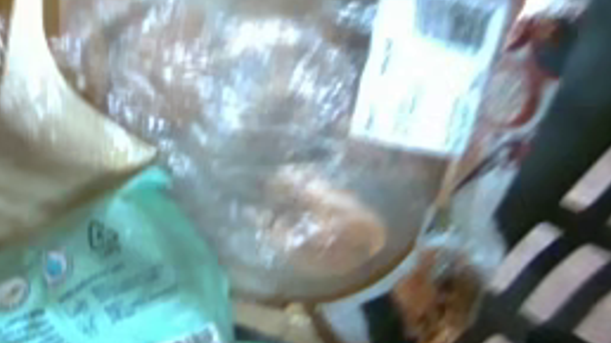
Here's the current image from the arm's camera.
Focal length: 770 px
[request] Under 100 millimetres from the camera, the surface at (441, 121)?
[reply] No
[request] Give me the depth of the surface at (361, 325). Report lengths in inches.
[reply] The surface at (361, 325) sits about 10.4 inches away.
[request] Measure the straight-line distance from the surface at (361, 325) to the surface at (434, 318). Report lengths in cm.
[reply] About 2.3 centimetres.
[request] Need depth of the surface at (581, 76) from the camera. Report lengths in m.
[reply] Its depth is about 0.280 metres.
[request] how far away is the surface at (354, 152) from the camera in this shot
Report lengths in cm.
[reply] It's about 23.7 centimetres away.
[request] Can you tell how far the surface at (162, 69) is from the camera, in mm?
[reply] It's 219 millimetres away.
